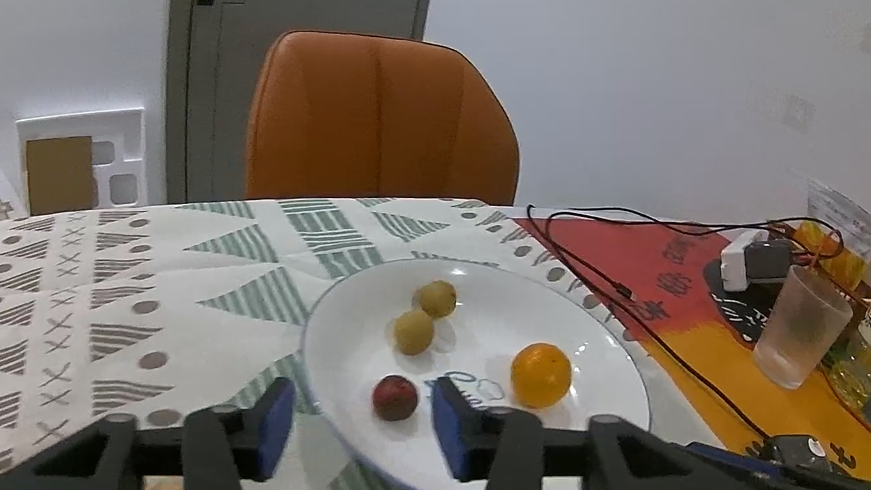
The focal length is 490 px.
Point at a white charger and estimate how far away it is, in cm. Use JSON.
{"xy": [740, 262], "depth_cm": 45.7}
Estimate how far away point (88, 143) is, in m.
1.34
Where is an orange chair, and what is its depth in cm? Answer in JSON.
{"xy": [380, 119], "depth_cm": 75.0}
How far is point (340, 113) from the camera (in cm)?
69.4
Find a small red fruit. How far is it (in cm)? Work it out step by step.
Pixel: (395, 397)
Edge pixels: (371, 398), (419, 398)
Span in the image = 419 − 371 = 48 px
Real span ≈ 2.6 cm
Depth = focal length × real span / span in the image = 490 × 2.6 / 48 = 26.5 cm
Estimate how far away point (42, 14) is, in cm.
110.2
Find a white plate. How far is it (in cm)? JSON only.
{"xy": [598, 390], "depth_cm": 27.1}
